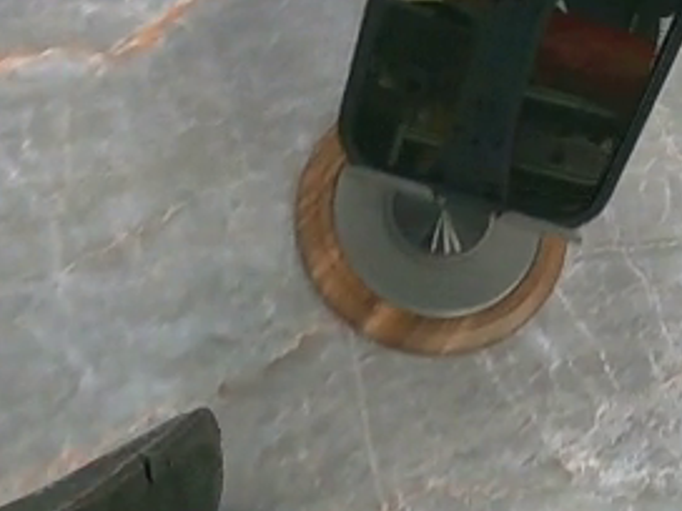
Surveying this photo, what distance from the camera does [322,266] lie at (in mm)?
324

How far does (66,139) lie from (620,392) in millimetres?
202

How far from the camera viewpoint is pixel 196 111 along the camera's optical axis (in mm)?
344

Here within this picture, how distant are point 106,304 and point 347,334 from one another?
0.248ft

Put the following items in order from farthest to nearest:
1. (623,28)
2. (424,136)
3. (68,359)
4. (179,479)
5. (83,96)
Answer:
(83,96), (68,359), (424,136), (623,28), (179,479)

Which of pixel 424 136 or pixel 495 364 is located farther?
pixel 495 364

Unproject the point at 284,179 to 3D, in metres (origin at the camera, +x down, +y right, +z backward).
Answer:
(-0.025, -0.018, -0.340)

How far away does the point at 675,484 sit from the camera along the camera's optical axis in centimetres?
32.4

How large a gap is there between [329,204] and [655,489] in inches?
5.81

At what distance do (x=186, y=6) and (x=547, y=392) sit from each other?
0.181 metres

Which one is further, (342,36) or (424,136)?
(342,36)

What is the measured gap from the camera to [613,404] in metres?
0.329

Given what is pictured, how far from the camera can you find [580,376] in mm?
331

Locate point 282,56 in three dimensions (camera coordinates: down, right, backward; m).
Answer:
(-0.069, -0.019, -0.353)

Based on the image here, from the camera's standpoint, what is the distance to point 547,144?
25.1 centimetres

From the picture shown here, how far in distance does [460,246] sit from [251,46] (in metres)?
0.101

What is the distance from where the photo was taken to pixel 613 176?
25.3 centimetres

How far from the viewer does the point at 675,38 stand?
231 millimetres

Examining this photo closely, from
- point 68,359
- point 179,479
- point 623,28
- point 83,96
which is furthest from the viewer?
point 83,96

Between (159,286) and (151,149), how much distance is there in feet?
0.153

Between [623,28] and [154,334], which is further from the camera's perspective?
[154,334]

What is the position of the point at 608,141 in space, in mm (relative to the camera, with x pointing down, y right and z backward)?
(-30, 69, -248)

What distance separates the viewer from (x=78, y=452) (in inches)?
12.25
